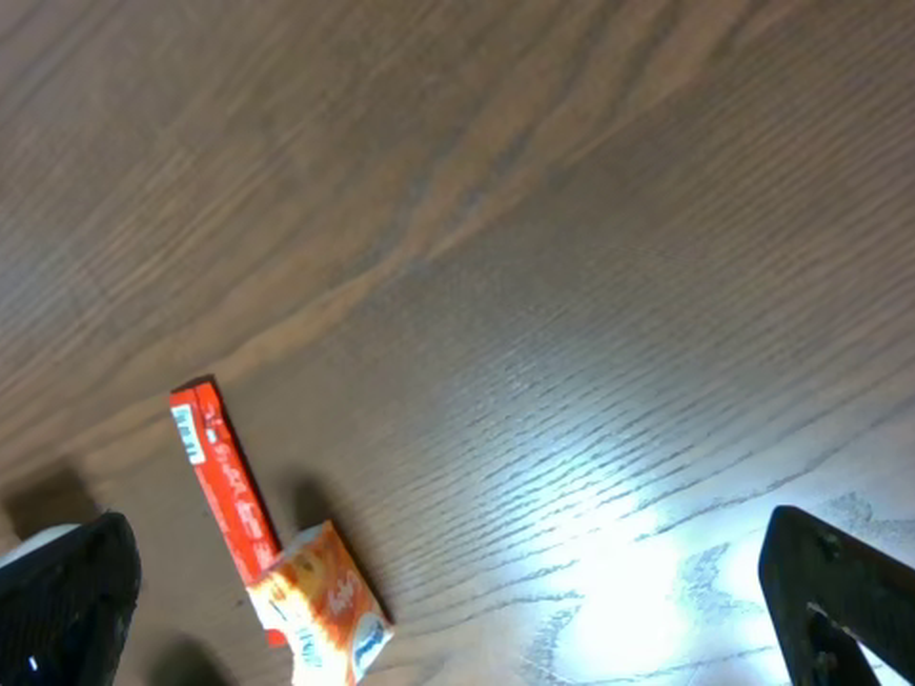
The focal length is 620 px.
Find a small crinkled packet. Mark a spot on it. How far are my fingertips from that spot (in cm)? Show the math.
Where the fingertips would meet: pixel (437, 567), depth ≈ 9.5 cm
Small crinkled packet: pixel (315, 601), depth ≈ 29.6 cm
Ahead = object depth − fingertip depth = 29.6 − 9.5 = 20.1 cm
Right of the fingertips ≈ -5.9 cm
Down from the fingertips ≈ 9.1 cm
Distance = √(ahead² + right² + down²) = √(20.1² + (-5.9)² + 9.1²) = 22.8 cm
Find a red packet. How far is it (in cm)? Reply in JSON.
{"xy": [212, 448], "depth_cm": 33.7}
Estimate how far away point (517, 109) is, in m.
0.261
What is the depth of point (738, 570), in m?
0.279
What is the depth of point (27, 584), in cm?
7.2
